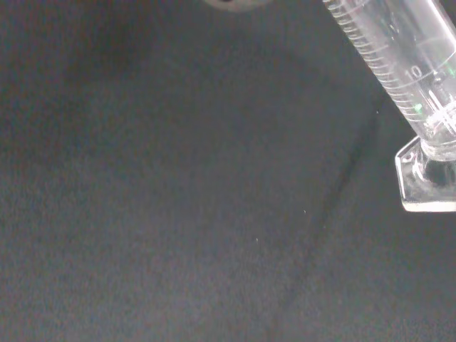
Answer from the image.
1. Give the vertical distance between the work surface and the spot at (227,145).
Its height is 0.0 inches.
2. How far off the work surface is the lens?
The camera is at 11.5 inches.
